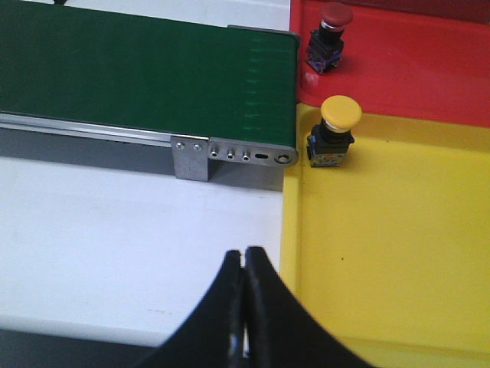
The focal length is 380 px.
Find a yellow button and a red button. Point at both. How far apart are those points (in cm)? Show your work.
Yellow button: at (341, 111), depth ≈ 34.5 cm
Red button: at (335, 13), depth ≈ 42.4 cm
Gap across the image ≈ 12.3 cm
Depth gap = 42.4 - 34.5 = 7.9 cm
Total distance = sqrt(gap across the image^2 + depth gap^2) = sqrt(12.3^2 + 7.9^2) = 14.6 cm
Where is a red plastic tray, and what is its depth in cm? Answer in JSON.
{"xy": [410, 65], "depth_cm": 49.7}
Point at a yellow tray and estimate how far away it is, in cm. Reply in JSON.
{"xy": [385, 254], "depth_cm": 35.4}
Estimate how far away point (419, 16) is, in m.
0.551
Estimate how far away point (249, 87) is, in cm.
36.4
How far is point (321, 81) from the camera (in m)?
0.472
